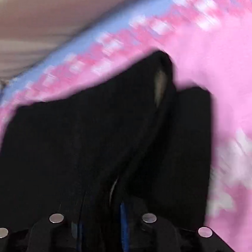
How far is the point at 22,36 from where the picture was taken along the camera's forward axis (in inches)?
16.42

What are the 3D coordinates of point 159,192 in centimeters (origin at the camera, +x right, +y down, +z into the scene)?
(2.4, 4.6, 12.1)

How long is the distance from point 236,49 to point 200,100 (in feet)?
0.266

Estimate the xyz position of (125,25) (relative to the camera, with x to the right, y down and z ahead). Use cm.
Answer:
(0.4, -19.5, 32.2)

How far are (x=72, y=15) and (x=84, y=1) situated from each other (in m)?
0.056

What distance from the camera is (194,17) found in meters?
0.220

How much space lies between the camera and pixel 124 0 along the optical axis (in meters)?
0.354

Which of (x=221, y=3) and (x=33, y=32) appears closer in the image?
(x=221, y=3)

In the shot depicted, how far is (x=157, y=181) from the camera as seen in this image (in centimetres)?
12.5

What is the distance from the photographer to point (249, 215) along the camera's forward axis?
0.087 metres

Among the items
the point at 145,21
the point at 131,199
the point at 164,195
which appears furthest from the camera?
the point at 145,21

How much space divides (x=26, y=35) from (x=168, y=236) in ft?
1.797

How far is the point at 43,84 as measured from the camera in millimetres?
407

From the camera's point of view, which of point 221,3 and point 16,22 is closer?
point 221,3

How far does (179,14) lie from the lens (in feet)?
0.794

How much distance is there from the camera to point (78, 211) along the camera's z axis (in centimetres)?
7.9

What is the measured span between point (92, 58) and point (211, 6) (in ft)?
0.757
